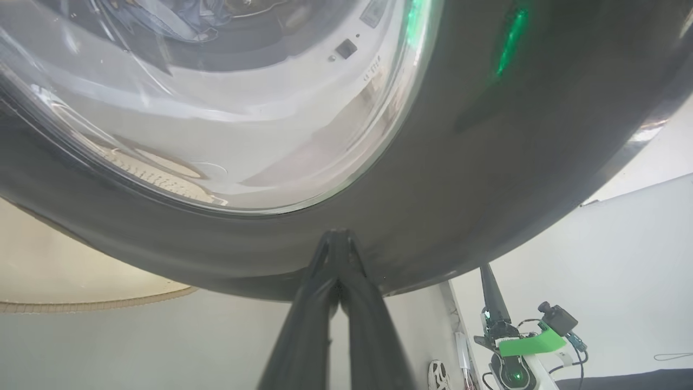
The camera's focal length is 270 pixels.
Operator: The point at (243, 355) and the point at (106, 374): which one is nearer to the camera?
Robot: The point at (106, 374)
Operator: Which one is more distant from the lens: the point at (200, 356) or the point at (257, 320)?
Robot: The point at (257, 320)
Operator: What is the depth value of the point at (258, 346)? (Unit: centimeters)
Robot: 59.8 cm
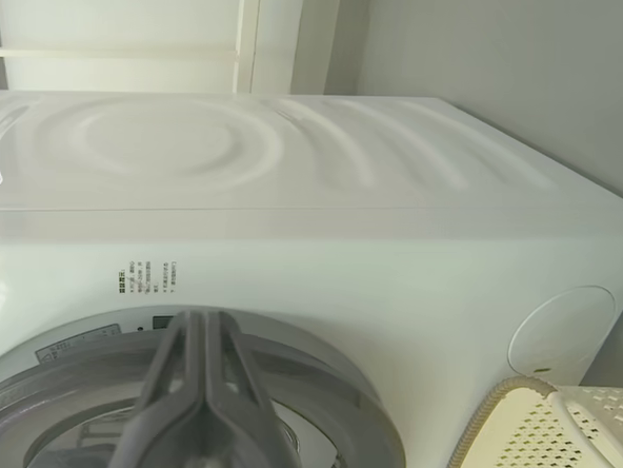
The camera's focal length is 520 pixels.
Operator: The point at (473, 256) and the point at (155, 70): which one is nearer to the camera?
Robot: The point at (473, 256)
Operator: Which one is more distant from the lens: the point at (302, 54) or the point at (469, 194)?
Robot: The point at (302, 54)
Operator: What is the depth value of the point at (338, 465)? (Unit: centimeters)
Robot: 51.1 cm
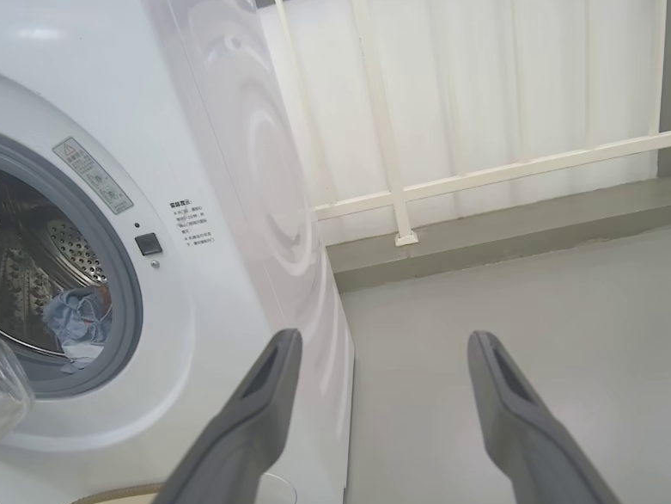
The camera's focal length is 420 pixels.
Operator: The point at (624, 100) and the point at (16, 500): which one is nearer to the camera?
Robot: The point at (16, 500)
Operator: Which one is more distant from the lens: the point at (130, 181) or the point at (524, 158)?
Robot: The point at (524, 158)
Operator: What is the depth value of the point at (371, 94)? (Unit: centimeters)
Robot: 129.9 cm
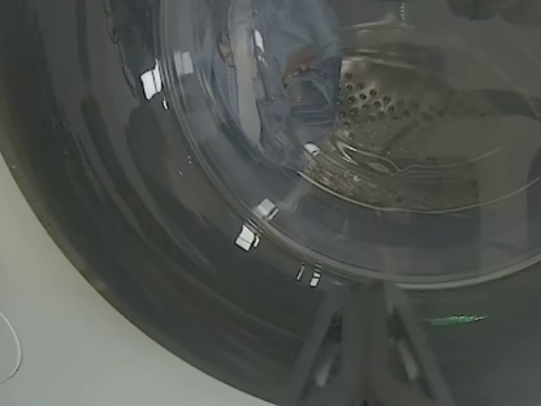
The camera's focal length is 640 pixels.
Operator: The point at (301, 224) and the point at (39, 389): which one is nearer to the camera?
Robot: The point at (301, 224)
Operator: Which one is more distant from the lens: the point at (485, 108) or the point at (51, 340)?
Robot: The point at (51, 340)
Operator: What is the depth value of the point at (243, 324)? (Unit: centimeters)
Robot: 42.7 cm
